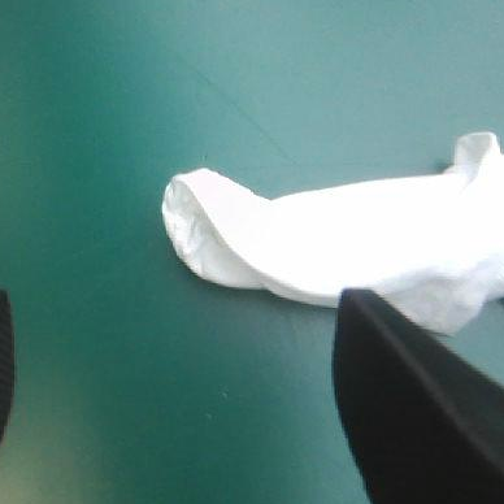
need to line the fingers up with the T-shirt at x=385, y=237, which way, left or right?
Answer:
Right
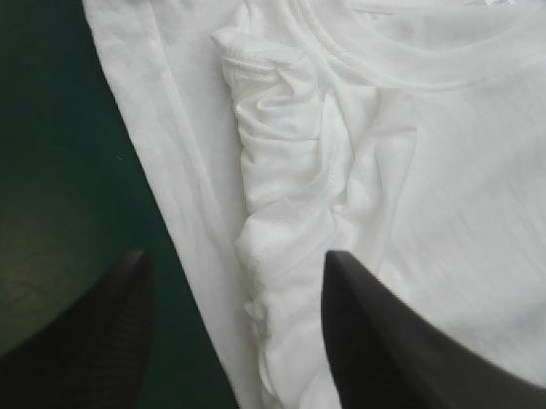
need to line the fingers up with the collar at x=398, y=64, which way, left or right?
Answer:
Right
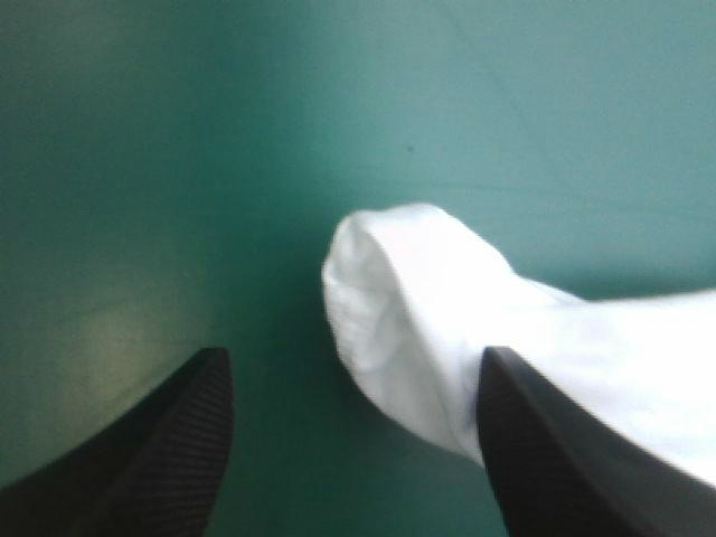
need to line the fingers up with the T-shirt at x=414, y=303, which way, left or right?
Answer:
Right
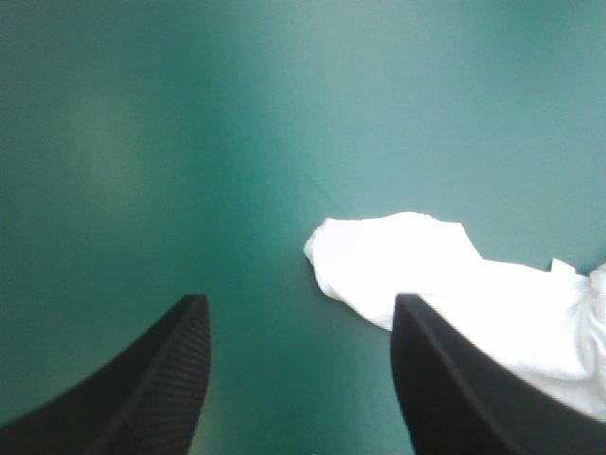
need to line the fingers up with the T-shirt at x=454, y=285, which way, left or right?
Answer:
Right
